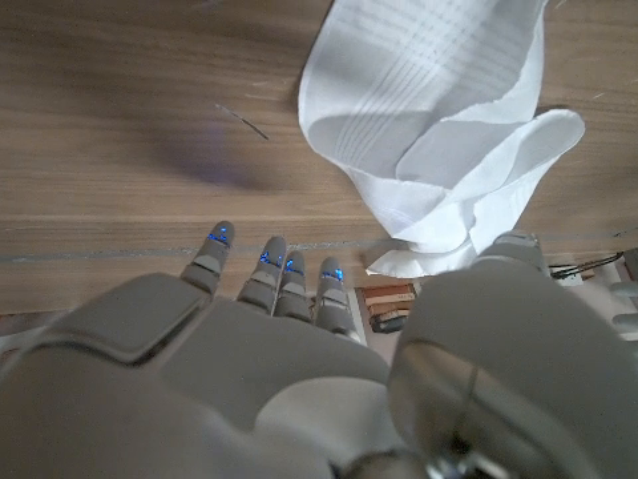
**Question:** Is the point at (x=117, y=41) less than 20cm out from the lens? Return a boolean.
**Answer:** true

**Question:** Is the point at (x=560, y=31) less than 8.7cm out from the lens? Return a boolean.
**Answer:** false

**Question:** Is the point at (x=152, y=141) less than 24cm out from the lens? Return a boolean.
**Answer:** true

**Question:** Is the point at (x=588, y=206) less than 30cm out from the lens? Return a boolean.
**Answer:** false

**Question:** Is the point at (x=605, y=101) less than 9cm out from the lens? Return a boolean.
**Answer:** false

